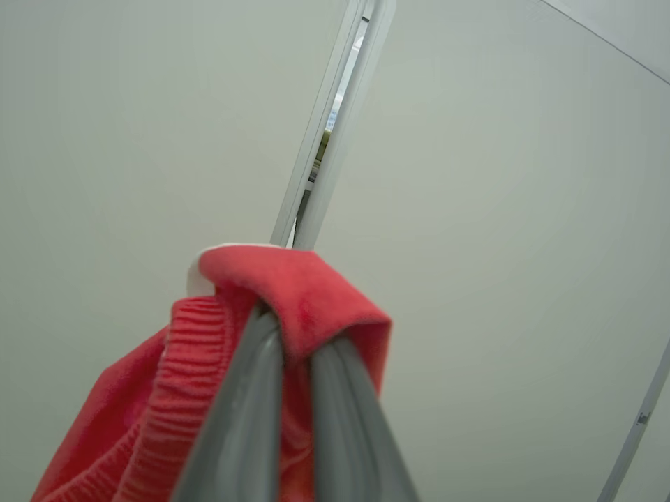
The depth of the surface at column 491, row 296 is 73 centimetres.
The surface at column 128, row 115 has a depth from the camera of 47 centimetres.
Taking depth into account, the surface at column 610, row 21 and the surface at column 491, row 296 are 60 centimetres apart.
